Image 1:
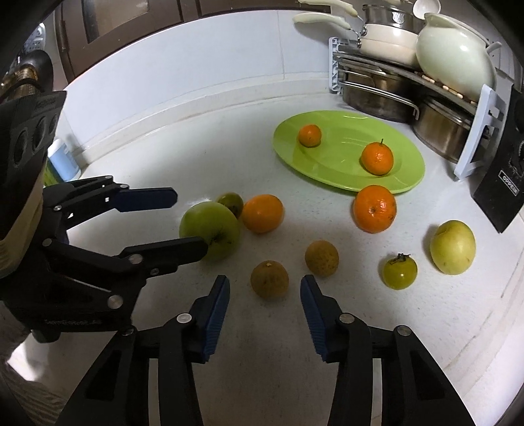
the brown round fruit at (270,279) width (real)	2.8 centimetres.
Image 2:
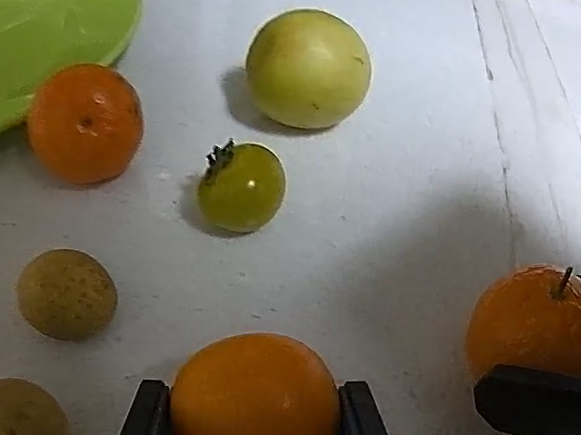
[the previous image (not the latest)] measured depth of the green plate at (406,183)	18.5 centimetres.
